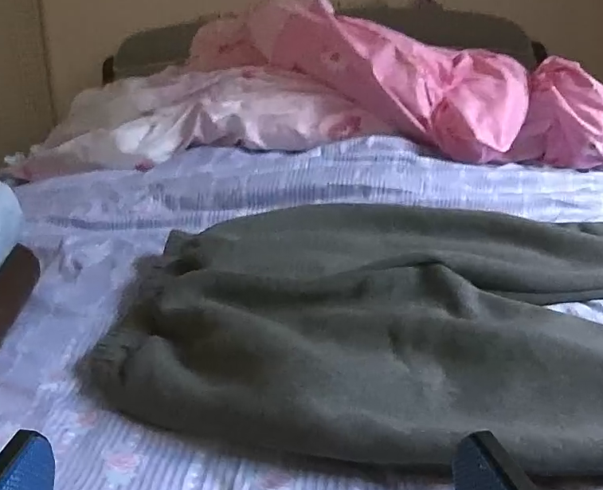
1. Next, the distance between point (352, 421) and point (272, 59). Answer in mm.
871 mm
2. Next, the distance between point (246, 420) and point (473, 311). Answer in mm.
214 mm
3. Next, the distance between point (129, 43) and point (95, 338). Answer in mm.
1901 mm
4. Does point (272, 59) fall at a range of less than 2000 mm from the camera? Reply YES or NO.
YES
5. In this image, which is closer: point (352, 421) or point (129, 43)?
point (352, 421)
6. Depth reading at point (54, 272), in mm?
539 mm
7. Is point (473, 311) at a shallower depth than point (246, 420)? Reply YES or NO.
NO
8. Estimate the camera's range to point (95, 338). Answer in mm.
421 mm
